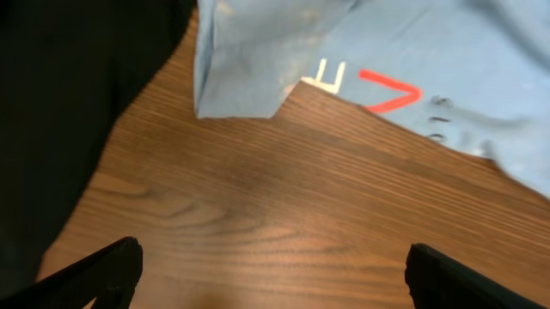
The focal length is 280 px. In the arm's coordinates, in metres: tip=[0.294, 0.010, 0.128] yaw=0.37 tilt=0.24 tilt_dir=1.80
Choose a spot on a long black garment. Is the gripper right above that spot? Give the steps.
Long black garment: at (87, 48)
Going straight down, the gripper lands at: (269, 158)
Gap right in the picture: about -0.129 m
Gap up in the picture: about 0.083 m
Picture right, in the arm's axes = (cos(yaw), sin(yaw)) = (cos(0.37), sin(0.37)) = (0.932, 0.362)
Picture up, in the arm's axes = (-sin(yaw), cos(yaw)) = (-0.362, 0.932)
Move = gap right * picture right + gap up * picture up = -0.129 * (0.932, 0.362) + 0.083 * (-0.362, 0.932) = (-0.150, 0.031) m
Target = tip + move = (0.294, 0.010) + (-0.150, 0.031) = (0.144, 0.041) m
Length of the move = sqrt((-0.150)^2 + 0.031^2) = 0.153 m
Lined up (within 0.02 m)? 0.153 >= 0.02, so no
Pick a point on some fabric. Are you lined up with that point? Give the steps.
Fabric: at (438, 61)
Going straight down, the gripper lands at: (269, 158)
Gap right in the picture: about 0.131 m
Gap up in the picture: about 0.079 m
Picture right, in the arm's axes = (cos(yaw), sin(yaw)) = (cos(0.37), sin(0.37)) = (0.932, 0.362)
Picture up, in the arm's axes = (-sin(yaw), cos(yaw)) = (-0.362, 0.932)
Move = gap right * picture right + gap up * picture up = 0.131 * (0.932, 0.362) + 0.079 * (-0.362, 0.932) = (0.093, 0.121) m
Target = tip + move = (0.294, 0.010) + (0.093, 0.121) = (0.387, 0.131) m
Length of the move = sqrt(0.093^2 + 0.121^2) = 0.153 m
Lined up (within 0.02 m)? 0.153 >= 0.02, so no
